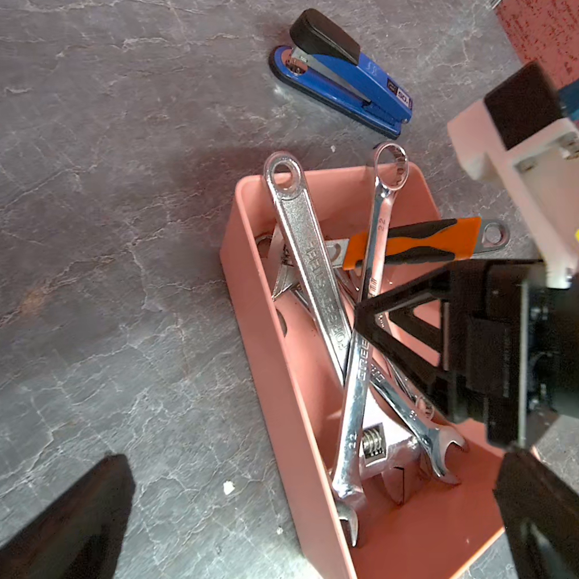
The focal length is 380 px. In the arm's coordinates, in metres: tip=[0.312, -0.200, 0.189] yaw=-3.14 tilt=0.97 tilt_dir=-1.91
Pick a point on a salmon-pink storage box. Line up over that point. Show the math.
Salmon-pink storage box: pixel (417, 529)
Spot straight below the gripper: (189, 451)
Offset right in the image ≈ 0.144 m
Offset up in the image ≈ -0.044 m
Image right, in the arm's axes = (cos(yaw), sin(yaw)) = (cos(-3.14), sin(-3.14)) = (-1.000, -0.002)
Image up, in the arm's axes = (-sin(yaw), cos(yaw)) = (0.002, -1.000)
Move = offset right × image right + offset up × image up = 0.144 × (-1.000, -0.002) + (-0.044) × (0.002, -1.000) = (-0.144, 0.044) m
New position = tip + move = (0.312, -0.200) + (-0.144, 0.044) = (0.168, -0.156) m
Distance to move = √((-0.144)² + 0.044²) = 0.151 m
Lined up already (within 0.02 m)? 0.151 ≥ 0.02, so no
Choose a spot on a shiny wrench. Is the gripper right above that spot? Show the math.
Shiny wrench: pixel (383, 222)
Spot straight below the gripper: (189, 451)
Offset right in the image ≈ 0.100 m
Offset up in the image ≈ 0.137 m
Image right, in the arm's axes = (cos(yaw), sin(yaw)) = (cos(-3.14), sin(-3.14)) = (-1.000, -0.002)
Image up, in the arm's axes = (-sin(yaw), cos(yaw)) = (0.002, -1.000)
Move = offset right × image right + offset up × image up = 0.100 × (-1.000, -0.002) + 0.137 × (0.002, -1.000) = (-0.100, -0.137) m
New position = tip + move = (0.312, -0.200) + (-0.100, -0.137) = (0.212, -0.337) m
Distance to move = √((-0.100)² + (-0.137)²) = 0.170 m
Lined up (within 0.02 m)? 0.170 ≥ 0.02, so no
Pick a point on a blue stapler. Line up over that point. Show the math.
Blue stapler: pixel (340, 75)
Spot straight below the gripper: (189, 451)
Offset right in the image ≈ 0.095 m
Offset up in the image ≈ 0.310 m
Image right, in the arm's axes = (cos(yaw), sin(yaw)) = (cos(-3.14), sin(-3.14)) = (-1.000, -0.002)
Image up, in the arm's axes = (-sin(yaw), cos(yaw)) = (0.002, -1.000)
Move = offset right × image right + offset up × image up = 0.095 × (-1.000, -0.002) + 0.310 × (0.002, -1.000) = (-0.094, -0.310) m
New position = tip + move = (0.312, -0.200) + (-0.094, -0.310) = (0.218, -0.510) m
Distance to move = √((-0.094)² + (-0.310)²) = 0.324 m
Lined up already (within 0.02 m)? 0.324 ≥ 0.02, so no
